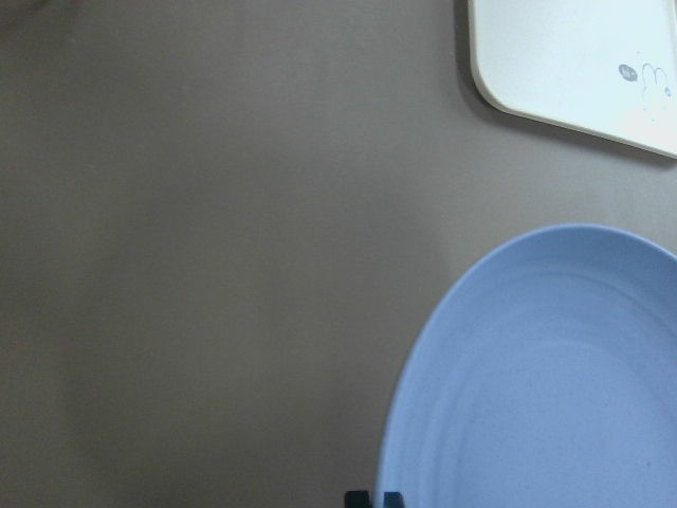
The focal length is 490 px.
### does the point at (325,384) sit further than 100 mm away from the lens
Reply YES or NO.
YES

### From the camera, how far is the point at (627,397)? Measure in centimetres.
22.4 cm

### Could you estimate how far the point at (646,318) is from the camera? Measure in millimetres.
229 mm

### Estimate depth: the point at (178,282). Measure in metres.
0.257 m

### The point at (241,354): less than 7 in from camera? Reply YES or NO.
NO

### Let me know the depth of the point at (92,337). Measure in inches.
9.3 in

